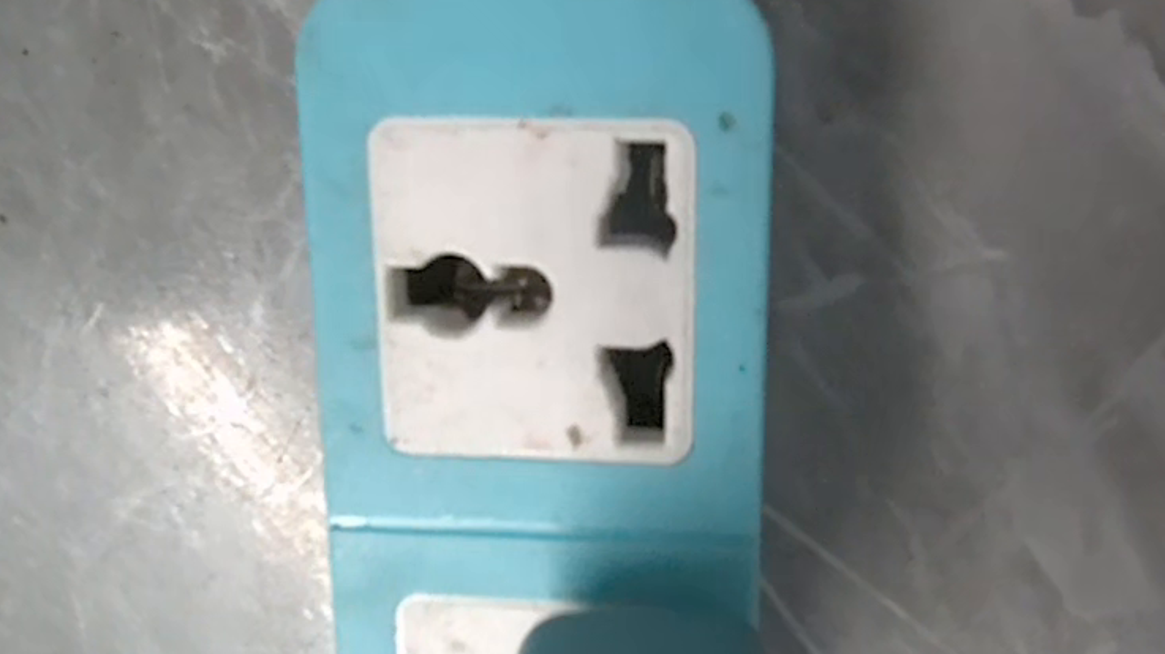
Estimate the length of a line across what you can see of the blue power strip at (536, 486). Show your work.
Actual size ≈ 4.6 cm
Edges: (328, 501), (760, 471)
Size in the image = √((760 - 328)² + (501 - 471)²) = 433 px
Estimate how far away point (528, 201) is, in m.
0.105
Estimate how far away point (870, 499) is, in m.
0.142
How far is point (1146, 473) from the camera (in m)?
0.137
